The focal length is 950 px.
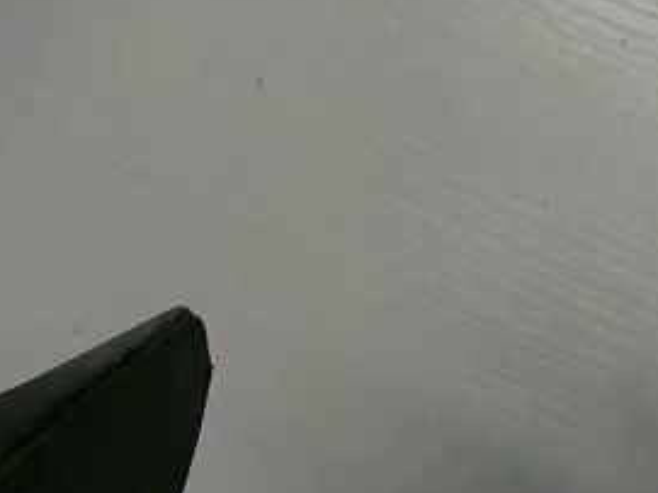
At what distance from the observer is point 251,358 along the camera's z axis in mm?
304

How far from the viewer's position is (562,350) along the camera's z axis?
264 millimetres

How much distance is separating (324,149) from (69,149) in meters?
0.090

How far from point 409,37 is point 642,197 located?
83mm

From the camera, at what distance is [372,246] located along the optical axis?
28.6 centimetres

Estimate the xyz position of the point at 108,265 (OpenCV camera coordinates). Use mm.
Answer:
(-70, 6, 324)

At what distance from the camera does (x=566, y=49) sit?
26.0cm

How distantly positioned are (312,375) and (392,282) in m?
0.039

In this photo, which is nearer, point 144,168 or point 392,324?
point 392,324

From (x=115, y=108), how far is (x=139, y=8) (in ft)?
0.107

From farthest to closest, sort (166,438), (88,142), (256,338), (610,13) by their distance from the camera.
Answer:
(88,142)
(256,338)
(610,13)
(166,438)

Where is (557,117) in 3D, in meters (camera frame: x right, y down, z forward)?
(0.064, -0.036, 0.262)

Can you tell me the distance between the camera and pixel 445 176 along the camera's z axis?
27.6cm

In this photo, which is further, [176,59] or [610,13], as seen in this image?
[176,59]

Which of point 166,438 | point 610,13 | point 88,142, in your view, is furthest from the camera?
point 88,142

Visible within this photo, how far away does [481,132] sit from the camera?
27.1 cm

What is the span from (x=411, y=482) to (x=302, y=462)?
0.116ft

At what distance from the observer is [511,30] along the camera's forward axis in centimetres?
26.6

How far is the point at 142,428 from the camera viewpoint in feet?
0.423

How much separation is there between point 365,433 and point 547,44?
12.7cm

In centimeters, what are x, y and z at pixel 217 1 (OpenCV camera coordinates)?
(-3.4, -7.6, 30.4)

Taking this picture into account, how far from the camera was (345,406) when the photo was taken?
292 mm
